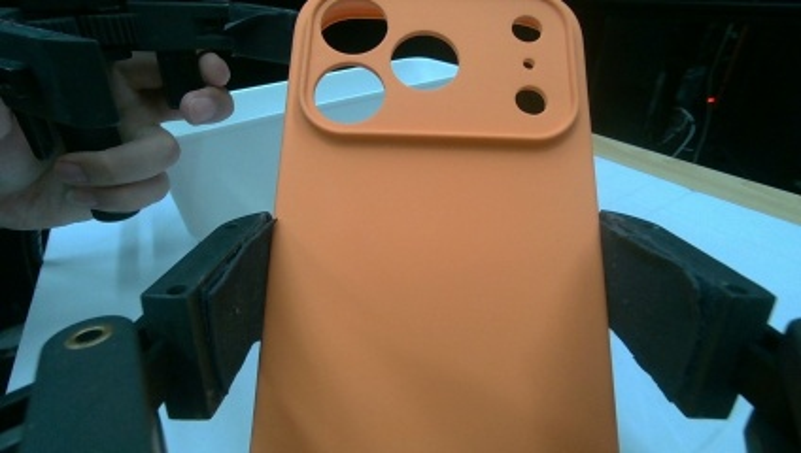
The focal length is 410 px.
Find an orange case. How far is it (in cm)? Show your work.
Pixel: (435, 344)
Edges: (276, 226), (597, 226)
Size in pixels = 597 - 276 = 321 px
Real size ≈ 6.5 cm
Depth = focal length · real size / size in pixels = 410 · 6.5 / 321 = 8.3 cm
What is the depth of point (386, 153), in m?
0.086
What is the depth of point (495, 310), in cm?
7.9
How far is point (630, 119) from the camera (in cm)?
146.1
